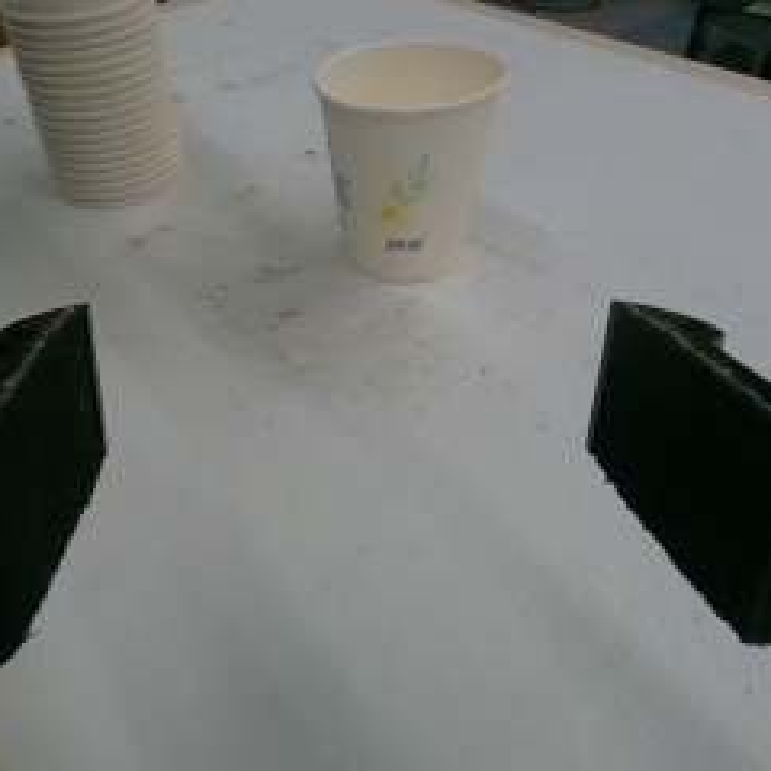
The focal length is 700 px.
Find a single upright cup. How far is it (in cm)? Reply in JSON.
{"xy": [412, 152], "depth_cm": 25.6}
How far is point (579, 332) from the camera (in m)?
0.274
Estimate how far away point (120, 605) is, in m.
0.202
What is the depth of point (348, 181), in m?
0.278
